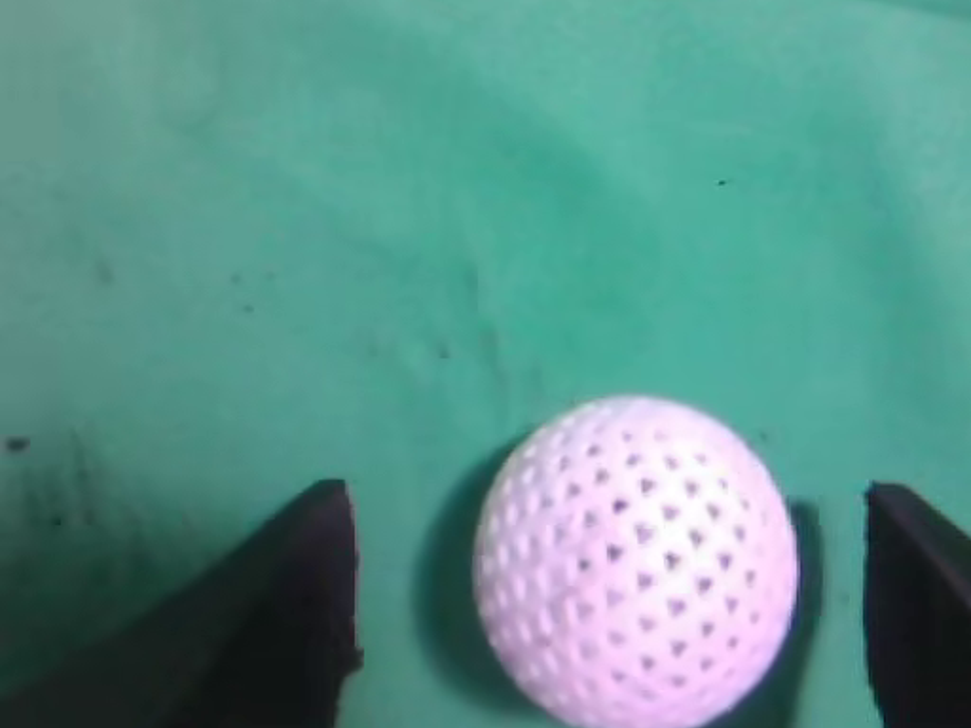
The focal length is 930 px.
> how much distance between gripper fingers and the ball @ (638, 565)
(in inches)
0.7 inches
